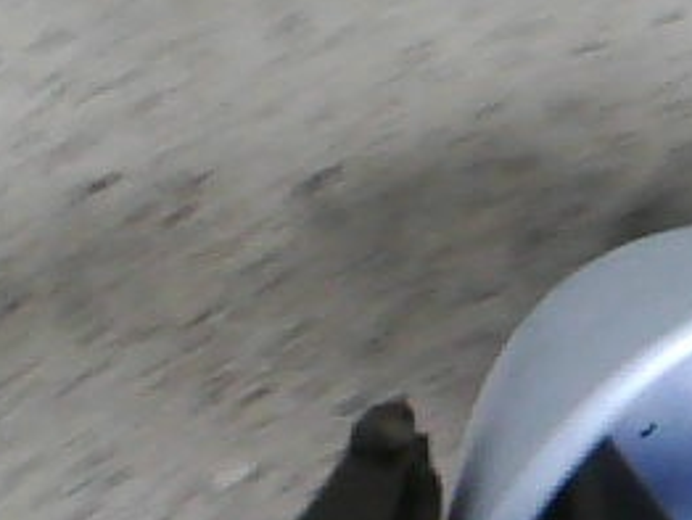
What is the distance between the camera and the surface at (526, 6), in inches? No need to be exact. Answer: about 8 inches
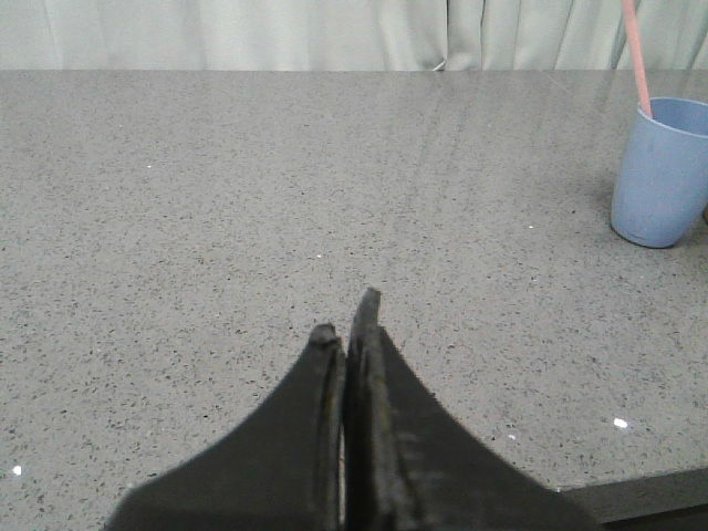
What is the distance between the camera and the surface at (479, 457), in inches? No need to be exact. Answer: about 3 inches
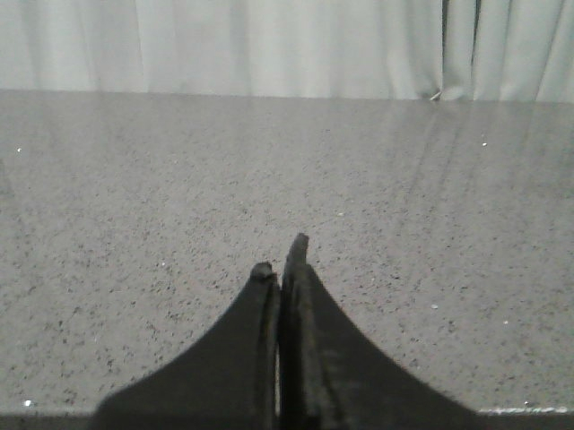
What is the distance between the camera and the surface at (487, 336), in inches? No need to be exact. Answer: about 11 inches
